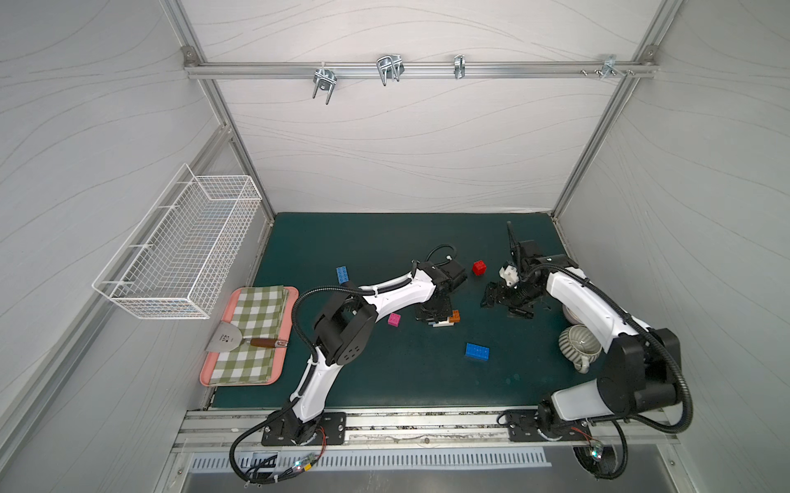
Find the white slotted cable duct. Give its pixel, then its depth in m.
(522, 456), 0.718 m
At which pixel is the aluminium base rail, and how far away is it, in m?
(428, 426), 0.763 m
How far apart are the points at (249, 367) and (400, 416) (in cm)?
43.8
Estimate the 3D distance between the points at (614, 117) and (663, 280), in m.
0.510
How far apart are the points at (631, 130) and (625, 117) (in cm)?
5.4
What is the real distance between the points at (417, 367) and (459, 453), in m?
0.223
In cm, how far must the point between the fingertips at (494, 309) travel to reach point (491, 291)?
9.7
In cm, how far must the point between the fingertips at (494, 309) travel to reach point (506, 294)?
10.4
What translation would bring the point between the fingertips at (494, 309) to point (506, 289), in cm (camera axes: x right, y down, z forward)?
0.7, -7.0, -7.8
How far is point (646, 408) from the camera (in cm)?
44.0
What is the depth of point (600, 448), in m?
0.725
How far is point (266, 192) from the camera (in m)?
1.171
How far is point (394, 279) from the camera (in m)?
0.614
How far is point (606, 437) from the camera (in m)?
0.755
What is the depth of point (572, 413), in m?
0.609
